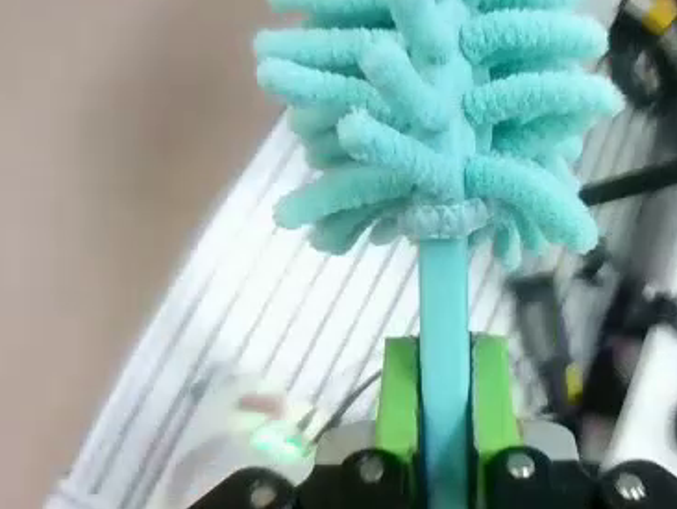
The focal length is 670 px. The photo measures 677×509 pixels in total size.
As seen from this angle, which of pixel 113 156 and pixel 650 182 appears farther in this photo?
pixel 650 182

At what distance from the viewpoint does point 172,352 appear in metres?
0.615

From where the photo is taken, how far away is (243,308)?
25.62 inches

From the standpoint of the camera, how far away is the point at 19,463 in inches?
16.61

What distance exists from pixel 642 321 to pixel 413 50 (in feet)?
2.458

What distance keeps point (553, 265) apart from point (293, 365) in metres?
0.355

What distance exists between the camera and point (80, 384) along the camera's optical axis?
44.7 cm

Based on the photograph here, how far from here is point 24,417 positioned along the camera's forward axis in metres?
0.428

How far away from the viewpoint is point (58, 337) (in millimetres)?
444

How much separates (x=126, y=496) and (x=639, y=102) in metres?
0.860

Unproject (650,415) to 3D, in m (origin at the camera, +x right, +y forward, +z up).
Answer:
(0.361, 0.716, -0.196)

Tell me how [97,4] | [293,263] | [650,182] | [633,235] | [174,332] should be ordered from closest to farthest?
[97,4] < [650,182] < [174,332] < [293,263] < [633,235]

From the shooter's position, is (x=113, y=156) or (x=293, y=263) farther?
(x=293, y=263)

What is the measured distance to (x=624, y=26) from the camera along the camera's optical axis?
0.899 metres

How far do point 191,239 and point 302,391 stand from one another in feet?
0.772

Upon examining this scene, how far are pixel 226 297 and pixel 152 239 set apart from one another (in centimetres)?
17.6

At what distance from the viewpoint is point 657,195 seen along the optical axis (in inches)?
34.25

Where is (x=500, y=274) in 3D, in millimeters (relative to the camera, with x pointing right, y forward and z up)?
(190, 777, -25)

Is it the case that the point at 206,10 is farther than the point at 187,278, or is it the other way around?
the point at 187,278

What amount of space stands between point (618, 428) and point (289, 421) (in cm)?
37.6

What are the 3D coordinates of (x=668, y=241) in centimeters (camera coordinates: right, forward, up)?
(43.0, 80.3, 1.3)

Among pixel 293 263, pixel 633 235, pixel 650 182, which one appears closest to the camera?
pixel 650 182

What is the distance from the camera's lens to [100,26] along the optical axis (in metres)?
0.477
